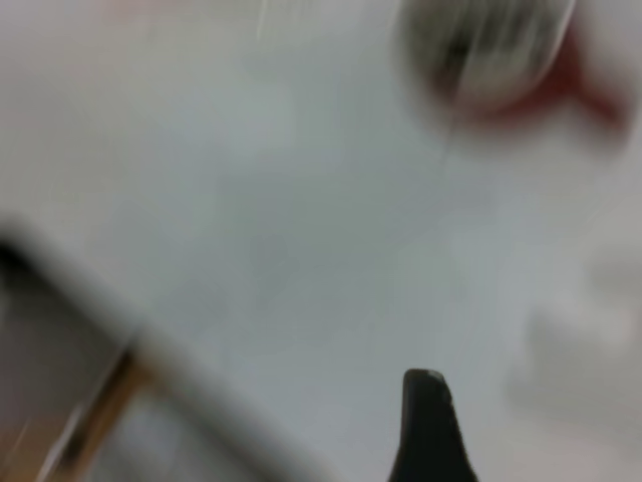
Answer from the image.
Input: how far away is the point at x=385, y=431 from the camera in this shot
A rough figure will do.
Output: The camera is 37 cm from the point at x=385, y=431.
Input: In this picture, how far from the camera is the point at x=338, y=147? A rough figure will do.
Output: Estimated at 38 cm.
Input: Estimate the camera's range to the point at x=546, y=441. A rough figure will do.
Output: That's 33 cm.
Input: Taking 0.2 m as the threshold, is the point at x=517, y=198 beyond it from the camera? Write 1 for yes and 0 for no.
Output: 1
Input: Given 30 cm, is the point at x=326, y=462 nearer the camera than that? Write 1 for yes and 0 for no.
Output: 0
